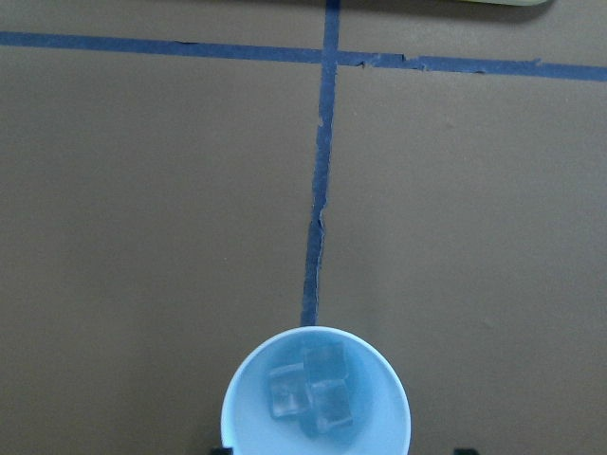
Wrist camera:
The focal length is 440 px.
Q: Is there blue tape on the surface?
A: Yes, strips of blue tape run across the surface.
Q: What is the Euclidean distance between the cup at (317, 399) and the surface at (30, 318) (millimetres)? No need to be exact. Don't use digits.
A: one hundred seventy-nine millimetres
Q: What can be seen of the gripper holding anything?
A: Only small dark tips show at the bottom edge, and no clear grip on anything can be seen.
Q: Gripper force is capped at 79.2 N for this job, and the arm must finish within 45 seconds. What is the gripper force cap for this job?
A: The gripper force is capped at 79.2 N.
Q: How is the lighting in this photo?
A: Dim, with muted colours
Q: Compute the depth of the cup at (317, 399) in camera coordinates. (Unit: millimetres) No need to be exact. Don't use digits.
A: two hundred forty-seven millimetres
